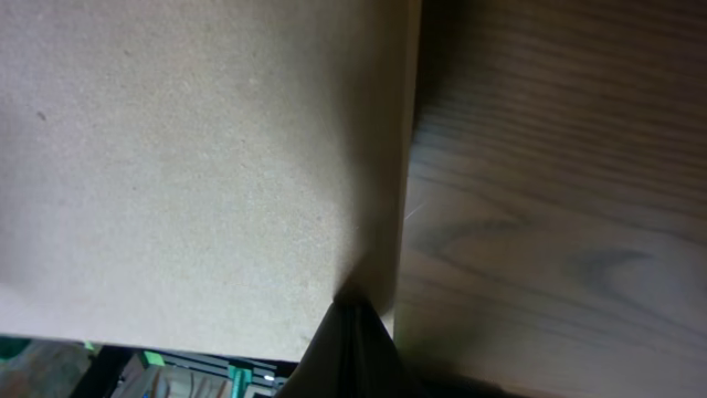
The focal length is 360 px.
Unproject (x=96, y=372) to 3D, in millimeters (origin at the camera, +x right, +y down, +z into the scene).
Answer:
(-225, 155, 314)

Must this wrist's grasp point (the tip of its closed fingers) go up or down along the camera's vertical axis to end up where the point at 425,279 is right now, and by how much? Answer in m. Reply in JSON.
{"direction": "down", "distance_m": 0.021}

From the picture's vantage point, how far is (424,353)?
1.004ft

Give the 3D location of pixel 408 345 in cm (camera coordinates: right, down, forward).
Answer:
(4.9, 12.5, 30.2)

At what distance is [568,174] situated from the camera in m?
0.177

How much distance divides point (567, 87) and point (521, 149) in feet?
0.108

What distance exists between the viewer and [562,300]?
23.8cm

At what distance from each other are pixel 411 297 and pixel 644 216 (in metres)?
0.146

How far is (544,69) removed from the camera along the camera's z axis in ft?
0.483

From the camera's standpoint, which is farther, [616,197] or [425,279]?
[425,279]

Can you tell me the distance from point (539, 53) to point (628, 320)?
0.206 metres

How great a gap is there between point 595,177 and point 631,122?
31mm

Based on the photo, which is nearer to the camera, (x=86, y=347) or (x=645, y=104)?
(x=645, y=104)

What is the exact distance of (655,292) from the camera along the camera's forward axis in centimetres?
22.1

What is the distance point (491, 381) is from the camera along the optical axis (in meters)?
0.323

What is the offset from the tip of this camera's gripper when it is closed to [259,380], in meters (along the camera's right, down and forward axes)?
(-0.085, 0.137, 0.239)

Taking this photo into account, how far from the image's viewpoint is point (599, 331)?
25.4 centimetres

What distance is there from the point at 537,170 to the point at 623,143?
3.7 centimetres

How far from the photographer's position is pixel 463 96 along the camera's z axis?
0.159 metres

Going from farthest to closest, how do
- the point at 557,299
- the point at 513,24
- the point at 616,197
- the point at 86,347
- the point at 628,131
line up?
the point at 86,347, the point at 557,299, the point at 616,197, the point at 628,131, the point at 513,24

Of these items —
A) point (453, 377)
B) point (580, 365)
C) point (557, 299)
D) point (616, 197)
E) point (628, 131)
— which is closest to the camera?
point (628, 131)

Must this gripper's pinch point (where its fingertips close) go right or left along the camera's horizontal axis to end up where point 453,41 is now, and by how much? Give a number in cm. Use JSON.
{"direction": "right", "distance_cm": 4.2}

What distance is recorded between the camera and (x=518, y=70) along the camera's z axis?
14.9cm

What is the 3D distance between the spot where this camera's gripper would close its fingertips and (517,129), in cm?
12.5

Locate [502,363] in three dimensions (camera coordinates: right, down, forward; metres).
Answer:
(0.128, 0.140, 0.300)

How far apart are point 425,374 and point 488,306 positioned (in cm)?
11.9

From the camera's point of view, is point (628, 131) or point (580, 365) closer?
point (628, 131)
